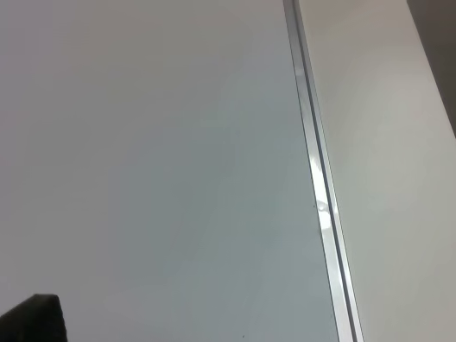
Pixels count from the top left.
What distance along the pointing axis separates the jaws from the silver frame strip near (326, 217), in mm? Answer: 336 mm.
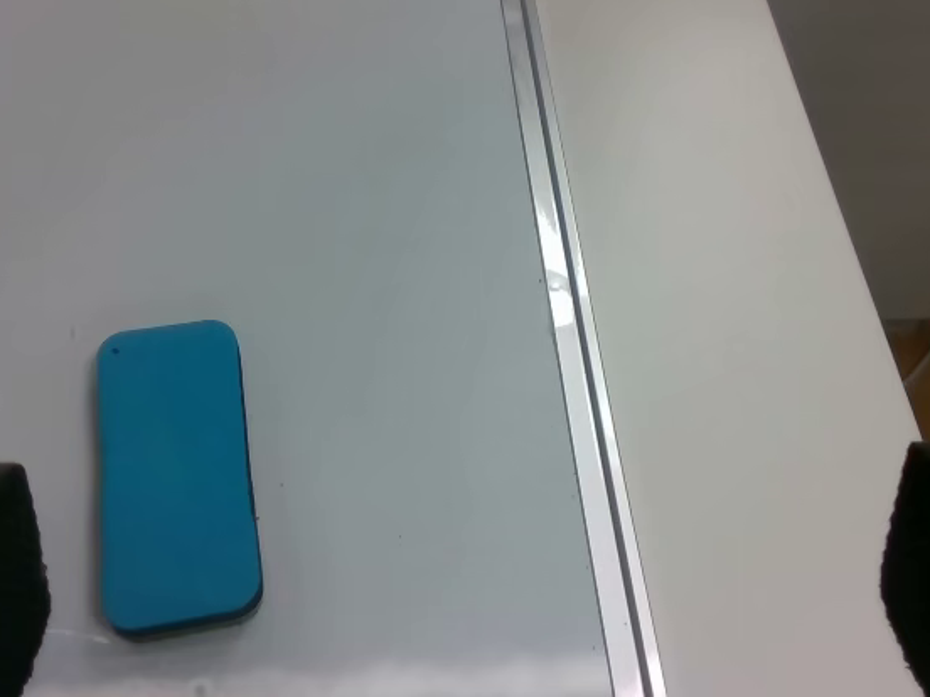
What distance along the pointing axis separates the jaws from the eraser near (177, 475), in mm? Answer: 230 mm.
